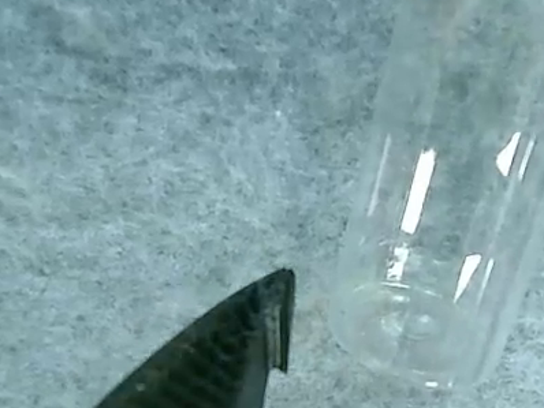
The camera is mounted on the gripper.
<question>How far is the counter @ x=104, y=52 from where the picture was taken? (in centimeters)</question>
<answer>Looks like 14.4cm.</answer>
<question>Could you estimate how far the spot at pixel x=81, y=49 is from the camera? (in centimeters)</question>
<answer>Depth: 14.4cm.</answer>
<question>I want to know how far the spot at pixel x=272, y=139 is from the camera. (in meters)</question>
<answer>The spot at pixel x=272, y=139 sits about 0.148m away.</answer>
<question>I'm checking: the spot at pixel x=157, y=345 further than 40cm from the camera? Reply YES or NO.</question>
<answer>NO</answer>
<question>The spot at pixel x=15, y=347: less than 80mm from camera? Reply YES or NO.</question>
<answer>NO</answer>
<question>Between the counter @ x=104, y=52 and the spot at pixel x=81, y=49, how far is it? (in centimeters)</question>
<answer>Straight line: 0.5cm.</answer>
